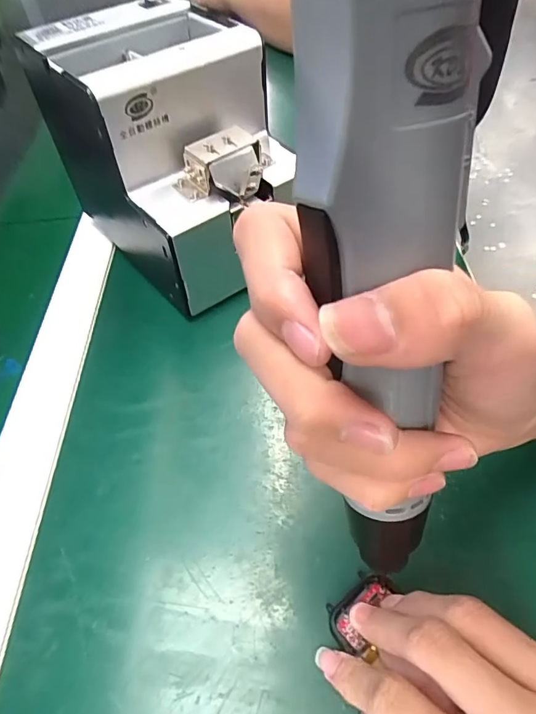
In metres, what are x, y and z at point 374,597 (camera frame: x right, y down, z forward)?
(0.051, 0.116, 0.212)

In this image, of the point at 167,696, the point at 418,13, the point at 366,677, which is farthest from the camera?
the point at 167,696

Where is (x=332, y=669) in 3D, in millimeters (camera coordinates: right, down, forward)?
(28, 137, 193)

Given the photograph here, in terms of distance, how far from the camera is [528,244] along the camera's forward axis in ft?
5.60

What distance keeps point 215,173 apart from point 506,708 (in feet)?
0.98

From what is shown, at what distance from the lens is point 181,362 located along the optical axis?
320mm

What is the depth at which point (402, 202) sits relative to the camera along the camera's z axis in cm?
10.2

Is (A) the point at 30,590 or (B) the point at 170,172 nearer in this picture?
(A) the point at 30,590

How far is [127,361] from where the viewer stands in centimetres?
32.7

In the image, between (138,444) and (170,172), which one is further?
(170,172)

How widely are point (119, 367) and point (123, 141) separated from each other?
147mm

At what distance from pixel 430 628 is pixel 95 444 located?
0.699 ft

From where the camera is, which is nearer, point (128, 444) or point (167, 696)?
point (167, 696)

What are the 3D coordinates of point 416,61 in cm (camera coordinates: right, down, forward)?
(2.7, -5.4, 8.5)

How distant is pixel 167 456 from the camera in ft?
0.90

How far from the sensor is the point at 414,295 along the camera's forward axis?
0.10m

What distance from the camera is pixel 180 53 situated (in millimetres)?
289

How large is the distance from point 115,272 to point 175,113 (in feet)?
0.46

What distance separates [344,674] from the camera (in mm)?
183

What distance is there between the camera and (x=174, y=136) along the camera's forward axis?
31.1 cm

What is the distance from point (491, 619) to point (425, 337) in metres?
0.13

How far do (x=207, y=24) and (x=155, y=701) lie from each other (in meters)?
0.41

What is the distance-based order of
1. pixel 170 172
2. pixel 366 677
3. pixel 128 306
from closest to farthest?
pixel 366 677 → pixel 170 172 → pixel 128 306
